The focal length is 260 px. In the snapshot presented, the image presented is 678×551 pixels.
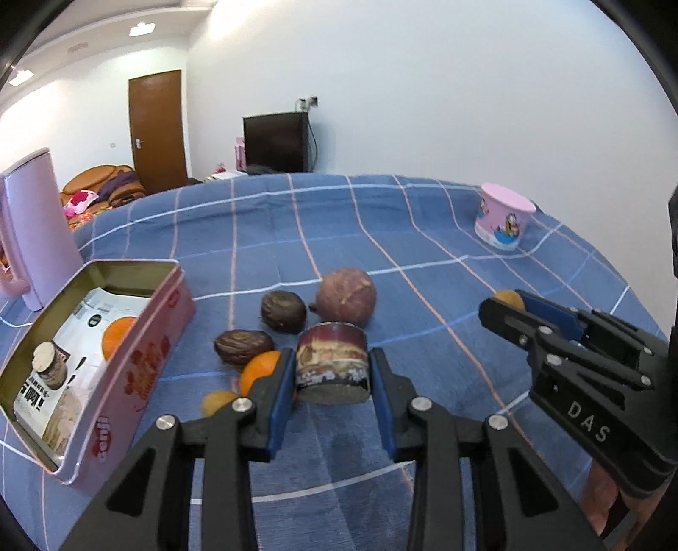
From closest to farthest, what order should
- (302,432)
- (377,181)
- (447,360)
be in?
(302,432), (447,360), (377,181)

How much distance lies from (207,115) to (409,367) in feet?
11.665

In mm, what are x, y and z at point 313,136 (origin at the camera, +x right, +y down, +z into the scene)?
(-117, -1011, 1493)

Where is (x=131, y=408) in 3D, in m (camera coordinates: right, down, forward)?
(-0.132, 0.078, 0.119)

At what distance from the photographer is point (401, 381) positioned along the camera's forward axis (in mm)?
92

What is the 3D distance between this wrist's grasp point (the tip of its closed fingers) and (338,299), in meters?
0.058

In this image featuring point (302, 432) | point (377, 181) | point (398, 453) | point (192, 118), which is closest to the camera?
point (398, 453)

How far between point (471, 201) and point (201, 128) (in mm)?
3657

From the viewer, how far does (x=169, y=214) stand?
12.48 inches

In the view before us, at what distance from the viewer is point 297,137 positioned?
4.593 ft

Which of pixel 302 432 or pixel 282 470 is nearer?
pixel 282 470

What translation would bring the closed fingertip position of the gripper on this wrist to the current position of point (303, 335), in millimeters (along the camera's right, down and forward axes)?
(-13, -13, -12)

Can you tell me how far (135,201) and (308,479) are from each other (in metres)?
0.450

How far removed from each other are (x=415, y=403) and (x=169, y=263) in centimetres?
21.4

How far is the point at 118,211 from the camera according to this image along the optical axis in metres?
0.306

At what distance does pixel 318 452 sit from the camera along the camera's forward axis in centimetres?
12.7

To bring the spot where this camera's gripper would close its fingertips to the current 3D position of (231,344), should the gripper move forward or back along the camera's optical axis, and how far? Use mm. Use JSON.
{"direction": "forward", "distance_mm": 28}

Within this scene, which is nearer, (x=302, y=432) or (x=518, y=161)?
(x=302, y=432)

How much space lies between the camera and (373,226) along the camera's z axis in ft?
1.208

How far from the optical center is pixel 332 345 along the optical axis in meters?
0.108

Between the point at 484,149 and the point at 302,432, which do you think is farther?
the point at 484,149

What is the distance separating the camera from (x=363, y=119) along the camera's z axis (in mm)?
1195

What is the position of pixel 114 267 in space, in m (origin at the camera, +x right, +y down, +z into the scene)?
(-0.231, -0.024, 0.203)

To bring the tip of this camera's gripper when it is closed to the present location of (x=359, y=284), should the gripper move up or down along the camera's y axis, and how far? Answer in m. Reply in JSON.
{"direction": "up", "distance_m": 0.038}

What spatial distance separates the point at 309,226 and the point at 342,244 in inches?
2.36

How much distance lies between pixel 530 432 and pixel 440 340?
0.361ft

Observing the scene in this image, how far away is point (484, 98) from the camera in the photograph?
0.711 meters
